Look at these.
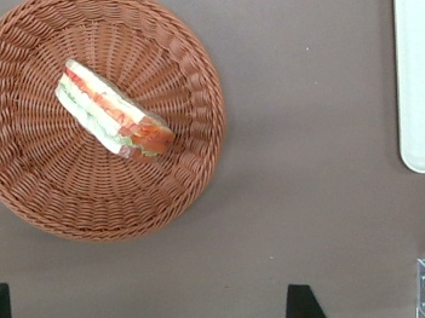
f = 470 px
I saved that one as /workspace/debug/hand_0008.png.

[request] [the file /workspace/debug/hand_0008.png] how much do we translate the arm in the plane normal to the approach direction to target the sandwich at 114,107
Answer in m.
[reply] left: 0.061, up: 0.033
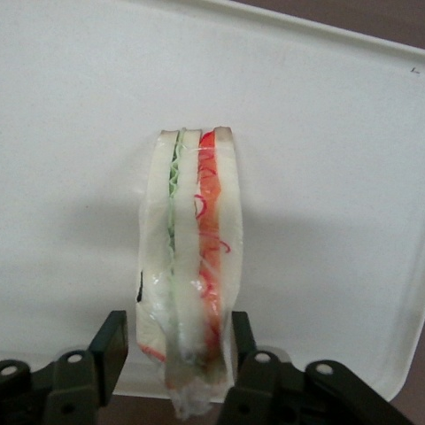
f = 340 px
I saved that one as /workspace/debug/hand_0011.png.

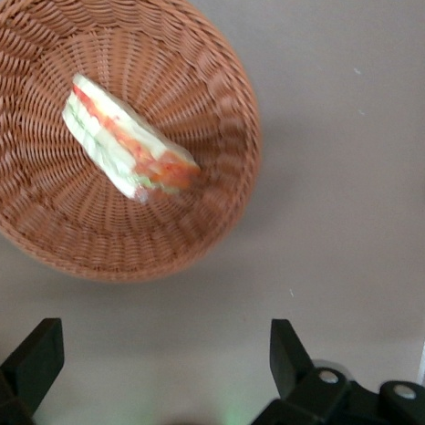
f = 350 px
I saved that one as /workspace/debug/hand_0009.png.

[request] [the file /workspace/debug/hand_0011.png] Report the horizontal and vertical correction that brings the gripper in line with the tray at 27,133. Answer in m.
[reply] left: 0.097, up: 0.094
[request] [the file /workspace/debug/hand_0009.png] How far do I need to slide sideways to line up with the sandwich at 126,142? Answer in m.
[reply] left: 0.045
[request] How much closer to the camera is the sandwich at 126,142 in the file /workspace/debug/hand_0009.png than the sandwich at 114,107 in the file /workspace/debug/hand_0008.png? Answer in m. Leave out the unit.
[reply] 0.190
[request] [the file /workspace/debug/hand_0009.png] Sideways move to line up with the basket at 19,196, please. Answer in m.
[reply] left: 0.179
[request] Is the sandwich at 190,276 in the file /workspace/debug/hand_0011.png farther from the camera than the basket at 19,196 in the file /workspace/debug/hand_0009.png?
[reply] No.
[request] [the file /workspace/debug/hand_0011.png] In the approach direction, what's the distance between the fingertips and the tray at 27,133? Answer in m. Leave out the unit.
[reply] 0.063
